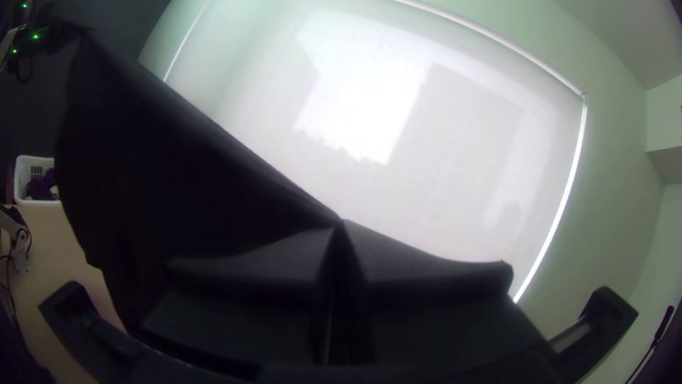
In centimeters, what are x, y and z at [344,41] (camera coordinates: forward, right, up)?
(75.3, 0.9, 41.0)

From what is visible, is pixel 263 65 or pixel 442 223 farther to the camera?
pixel 263 65

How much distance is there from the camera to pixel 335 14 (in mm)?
760

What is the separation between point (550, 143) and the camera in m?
0.630

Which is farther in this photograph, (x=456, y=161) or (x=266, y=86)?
(x=266, y=86)

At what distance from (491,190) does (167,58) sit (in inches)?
58.65

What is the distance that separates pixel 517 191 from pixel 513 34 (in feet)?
1.903

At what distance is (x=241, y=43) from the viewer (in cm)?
81.8

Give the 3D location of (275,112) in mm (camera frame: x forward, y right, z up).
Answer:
(784, -219, 171)

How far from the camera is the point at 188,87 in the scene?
2.815ft

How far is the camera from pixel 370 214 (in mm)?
727

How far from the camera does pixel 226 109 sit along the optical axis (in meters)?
0.818

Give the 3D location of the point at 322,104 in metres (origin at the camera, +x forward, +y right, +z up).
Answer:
(0.760, -0.062, 0.185)

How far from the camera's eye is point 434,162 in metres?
0.703

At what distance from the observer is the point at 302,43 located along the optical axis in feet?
2.547

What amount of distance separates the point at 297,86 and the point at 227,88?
287mm

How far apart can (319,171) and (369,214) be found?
0.204 metres

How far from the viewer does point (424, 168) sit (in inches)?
27.83

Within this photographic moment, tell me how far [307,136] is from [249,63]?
0.369m

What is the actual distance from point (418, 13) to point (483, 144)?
19.71 inches
